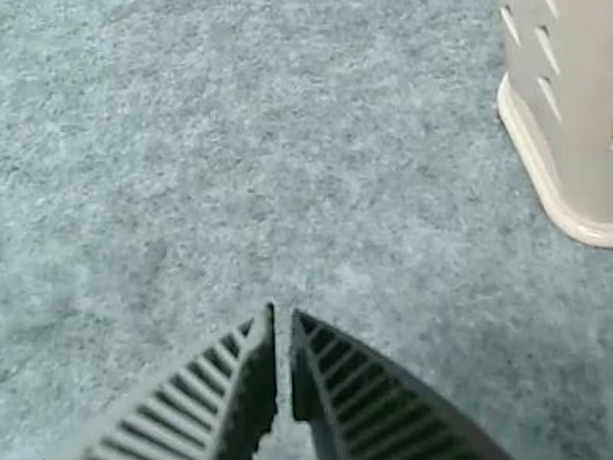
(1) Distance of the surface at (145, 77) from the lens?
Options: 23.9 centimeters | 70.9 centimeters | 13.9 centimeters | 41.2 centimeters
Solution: 23.9 centimeters
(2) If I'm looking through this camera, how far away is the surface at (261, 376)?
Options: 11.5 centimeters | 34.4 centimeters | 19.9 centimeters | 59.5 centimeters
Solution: 11.5 centimeters
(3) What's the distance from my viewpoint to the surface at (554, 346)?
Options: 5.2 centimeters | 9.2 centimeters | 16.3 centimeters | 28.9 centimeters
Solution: 16.3 centimeters
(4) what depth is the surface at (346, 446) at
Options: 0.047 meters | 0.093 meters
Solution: 0.093 meters
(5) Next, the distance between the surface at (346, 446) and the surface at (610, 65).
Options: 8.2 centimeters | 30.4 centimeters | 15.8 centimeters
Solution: 8.2 centimeters
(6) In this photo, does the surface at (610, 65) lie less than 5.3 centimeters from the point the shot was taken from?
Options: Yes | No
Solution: No
